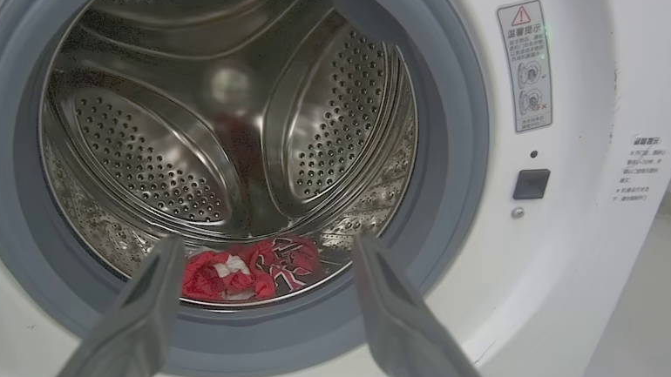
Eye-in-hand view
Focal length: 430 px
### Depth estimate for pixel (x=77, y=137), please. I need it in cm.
61 centimeters

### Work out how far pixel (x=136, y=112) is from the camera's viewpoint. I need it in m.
0.61 meters

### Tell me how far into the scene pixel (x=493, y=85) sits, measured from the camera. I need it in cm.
29 centimeters

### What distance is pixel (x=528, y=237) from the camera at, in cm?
35 centimeters

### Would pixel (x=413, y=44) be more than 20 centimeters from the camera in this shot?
yes

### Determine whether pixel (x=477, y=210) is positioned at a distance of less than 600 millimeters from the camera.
yes

